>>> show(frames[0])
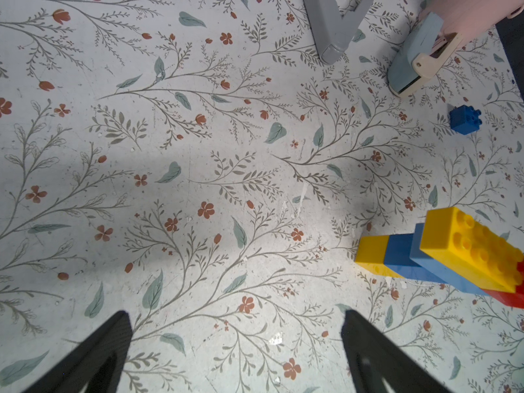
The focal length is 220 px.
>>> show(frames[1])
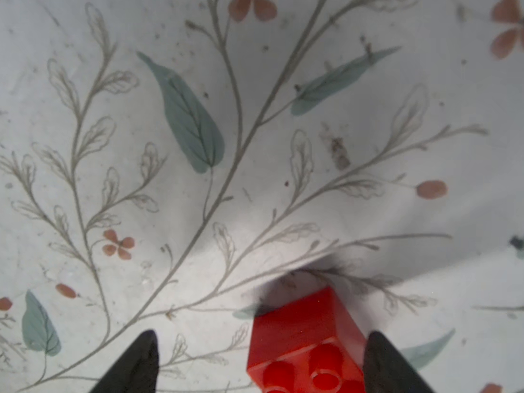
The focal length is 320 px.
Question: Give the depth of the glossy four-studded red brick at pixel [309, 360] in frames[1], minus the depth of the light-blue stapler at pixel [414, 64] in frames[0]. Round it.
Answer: -20 centimeters.

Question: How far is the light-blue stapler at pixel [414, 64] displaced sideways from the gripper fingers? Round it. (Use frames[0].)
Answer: Right: 24 centimeters.

